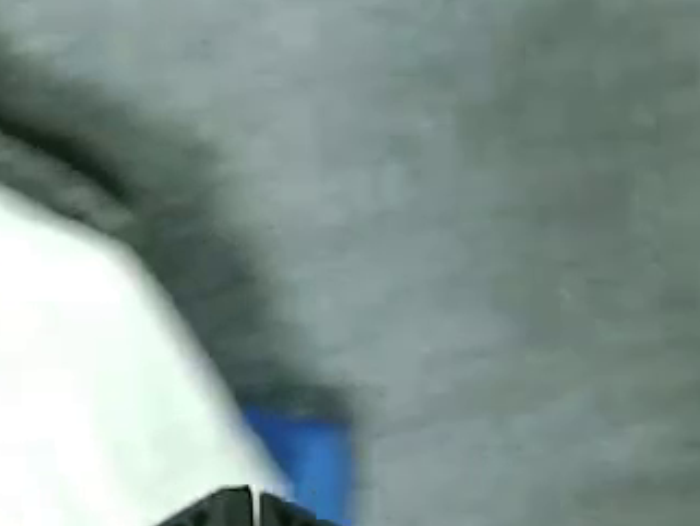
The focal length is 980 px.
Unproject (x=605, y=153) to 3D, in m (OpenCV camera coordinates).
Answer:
(0.070, -0.030, 0.279)

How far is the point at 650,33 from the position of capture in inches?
11.06

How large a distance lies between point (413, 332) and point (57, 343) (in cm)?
10.8

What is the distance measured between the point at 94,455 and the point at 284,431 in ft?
0.22

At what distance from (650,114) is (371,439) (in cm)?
11.8

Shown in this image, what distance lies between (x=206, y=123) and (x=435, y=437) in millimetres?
111

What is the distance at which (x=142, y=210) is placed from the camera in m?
0.26

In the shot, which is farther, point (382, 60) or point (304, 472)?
point (382, 60)

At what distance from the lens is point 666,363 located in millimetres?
272

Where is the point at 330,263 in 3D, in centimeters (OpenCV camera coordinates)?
(-0.6, 0.0, 28.0)

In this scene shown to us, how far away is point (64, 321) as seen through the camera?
0.677 ft

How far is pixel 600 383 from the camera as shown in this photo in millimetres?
273

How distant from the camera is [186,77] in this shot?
28.7 centimetres

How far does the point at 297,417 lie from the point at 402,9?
4.67 inches

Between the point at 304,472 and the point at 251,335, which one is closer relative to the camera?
the point at 304,472

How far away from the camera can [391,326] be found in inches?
10.91

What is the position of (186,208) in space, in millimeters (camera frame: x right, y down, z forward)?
(-47, -16, 284)

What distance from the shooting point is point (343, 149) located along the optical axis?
0.928 ft

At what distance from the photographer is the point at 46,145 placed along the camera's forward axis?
259 mm

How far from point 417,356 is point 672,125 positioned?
94 mm

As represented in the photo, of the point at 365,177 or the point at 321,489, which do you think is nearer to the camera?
the point at 321,489
